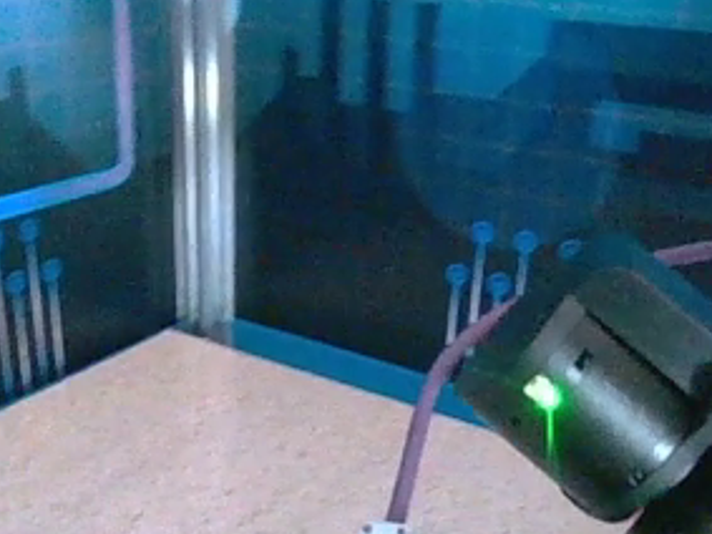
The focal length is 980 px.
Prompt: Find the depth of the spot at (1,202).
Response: 73.4cm.

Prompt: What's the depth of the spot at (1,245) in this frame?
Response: 74.2cm.

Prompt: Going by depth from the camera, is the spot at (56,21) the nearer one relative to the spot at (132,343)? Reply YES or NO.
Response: YES.

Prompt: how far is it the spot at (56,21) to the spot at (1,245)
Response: 17.6cm.

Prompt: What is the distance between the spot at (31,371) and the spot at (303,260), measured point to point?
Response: 25.8cm.

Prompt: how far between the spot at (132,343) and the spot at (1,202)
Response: 21.2cm.

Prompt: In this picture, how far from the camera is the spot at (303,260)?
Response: 89.1cm.

